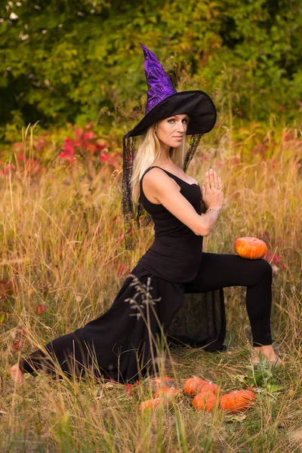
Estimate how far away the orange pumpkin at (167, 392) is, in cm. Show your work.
Edge pixels: (155, 392), (180, 391)
True size ≈ 11.8 cm
Size in the image = √((180 - 155)² + (392 - 391)²) = 25 px
Focal length ≈ 650 px
Distance from the camera = focal length · true size / size in the image = 650 · 11.8 / 25 = 306.8 cm
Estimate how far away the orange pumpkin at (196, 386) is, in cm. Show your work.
Edge pixels: (183, 383), (208, 383)
True size ≈ 11.9 cm
Size in the image = 208 - 183 = 25 px
Distance from the camera = focal length · true size / size in the image = 650 · 11.9 / 25 = 309.4 cm
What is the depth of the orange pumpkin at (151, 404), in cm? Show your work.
Edge pixels: (139, 407), (162, 401)
True size ≈ 10.5 cm
Size in the image = √((162 - 139)² + (407 - 401)²) = 24 px
Distance from the camera = focal length · true size / size in the image = 650 · 10.5 / 24 = 284.4 cm
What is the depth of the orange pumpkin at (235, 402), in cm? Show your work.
Edge pixels: (219, 404), (255, 397)
True size ≈ 17.4 cm
Size in the image = √((255 - 219)² + (404 - 397)²) = 37 px
Distance from the camera = focal length · true size / size in the image = 650 · 17.4 / 37 = 305.7 cm
